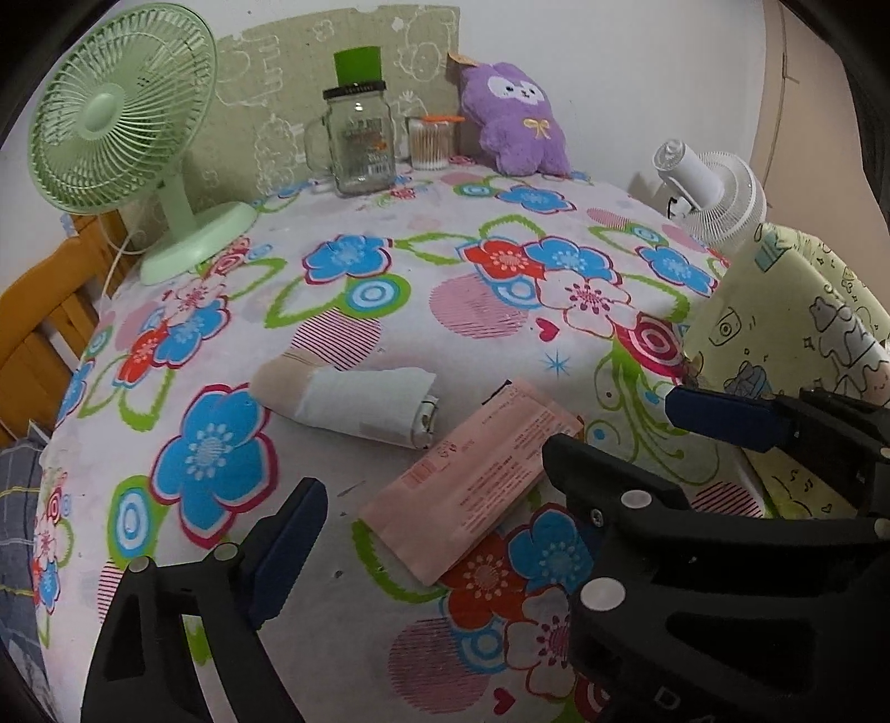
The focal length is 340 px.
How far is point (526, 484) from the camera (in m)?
0.12
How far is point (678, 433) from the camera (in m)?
0.14
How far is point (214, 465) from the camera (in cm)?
13.6
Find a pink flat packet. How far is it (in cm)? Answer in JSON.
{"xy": [473, 490], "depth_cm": 12.2}
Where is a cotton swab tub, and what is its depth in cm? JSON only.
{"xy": [428, 145], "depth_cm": 38.3}
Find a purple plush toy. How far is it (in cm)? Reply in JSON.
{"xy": [517, 123], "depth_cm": 34.8}
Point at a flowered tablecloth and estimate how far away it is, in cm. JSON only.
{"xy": [389, 312], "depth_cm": 20.1}
